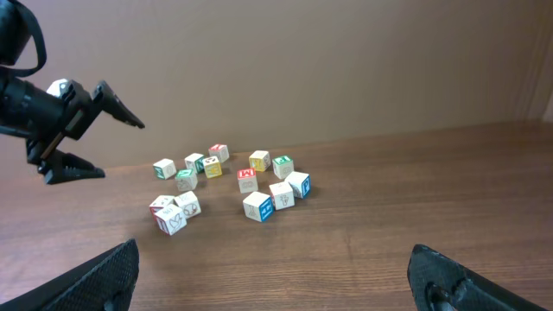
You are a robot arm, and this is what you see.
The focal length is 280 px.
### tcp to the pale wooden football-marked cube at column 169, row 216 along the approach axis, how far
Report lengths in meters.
about 0.257 meters

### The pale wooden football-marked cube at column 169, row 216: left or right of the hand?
left

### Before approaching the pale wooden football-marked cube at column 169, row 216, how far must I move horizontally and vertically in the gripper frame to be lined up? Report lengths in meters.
left 0.152 meters, down 0.178 meters

